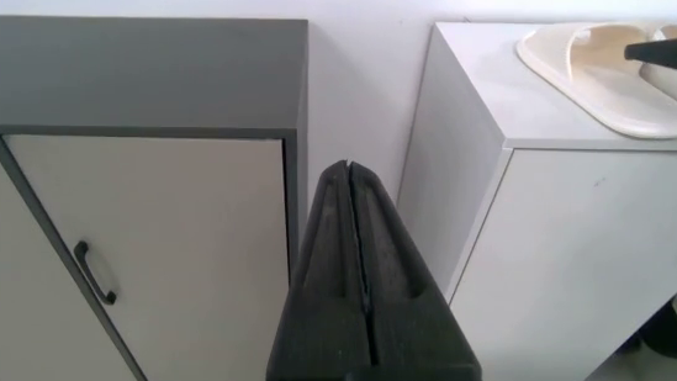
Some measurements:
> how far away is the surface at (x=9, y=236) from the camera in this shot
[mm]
approximately 415 millimetres
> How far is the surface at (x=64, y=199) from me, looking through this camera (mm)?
approximately 388 millimetres
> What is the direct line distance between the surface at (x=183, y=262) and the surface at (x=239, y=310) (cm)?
approximately 10.8 centimetres
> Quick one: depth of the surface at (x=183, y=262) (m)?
approximately 0.452 metres
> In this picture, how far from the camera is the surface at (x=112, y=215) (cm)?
approximately 40.2 centimetres
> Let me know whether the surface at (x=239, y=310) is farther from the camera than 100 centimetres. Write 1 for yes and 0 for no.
0
